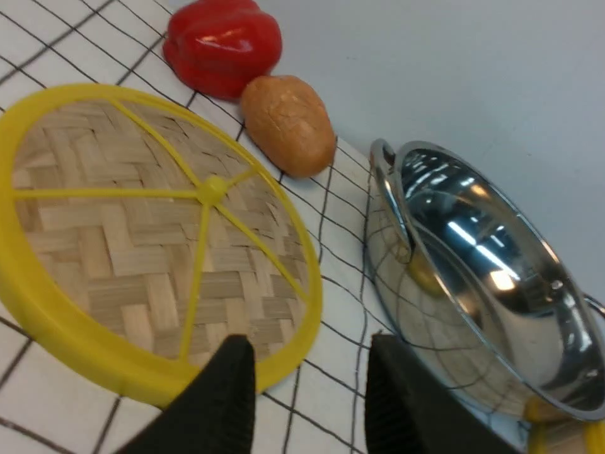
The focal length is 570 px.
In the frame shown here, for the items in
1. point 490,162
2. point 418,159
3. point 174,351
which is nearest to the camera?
point 174,351

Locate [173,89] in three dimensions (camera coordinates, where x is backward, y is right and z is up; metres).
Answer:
(-0.442, -0.100, 0.106)

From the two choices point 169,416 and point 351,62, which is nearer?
point 169,416

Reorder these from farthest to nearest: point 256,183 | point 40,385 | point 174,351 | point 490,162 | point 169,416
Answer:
point 490,162 > point 256,183 > point 174,351 > point 40,385 > point 169,416

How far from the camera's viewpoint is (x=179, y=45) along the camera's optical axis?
43.9cm

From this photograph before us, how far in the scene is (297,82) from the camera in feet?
1.504

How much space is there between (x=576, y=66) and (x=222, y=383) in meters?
0.561

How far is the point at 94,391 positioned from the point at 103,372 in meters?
0.011

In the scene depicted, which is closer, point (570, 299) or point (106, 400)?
point (106, 400)

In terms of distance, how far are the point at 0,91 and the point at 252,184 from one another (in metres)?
0.157

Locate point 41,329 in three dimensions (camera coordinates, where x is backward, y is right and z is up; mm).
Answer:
(-243, -111, -44)

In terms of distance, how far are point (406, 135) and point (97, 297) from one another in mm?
418

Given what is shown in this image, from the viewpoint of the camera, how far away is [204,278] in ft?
0.971

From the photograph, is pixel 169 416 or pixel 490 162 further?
pixel 490 162

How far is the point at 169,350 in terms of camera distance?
266 millimetres

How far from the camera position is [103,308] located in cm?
25.6

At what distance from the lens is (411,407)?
0.085m

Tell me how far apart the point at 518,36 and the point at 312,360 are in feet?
1.212

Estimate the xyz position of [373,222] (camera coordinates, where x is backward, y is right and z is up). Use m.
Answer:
(-0.466, 0.058, 0.003)

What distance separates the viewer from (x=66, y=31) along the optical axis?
0.400 m

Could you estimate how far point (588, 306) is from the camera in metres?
0.561

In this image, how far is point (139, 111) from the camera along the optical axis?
359 millimetres

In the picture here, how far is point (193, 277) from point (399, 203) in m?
0.180
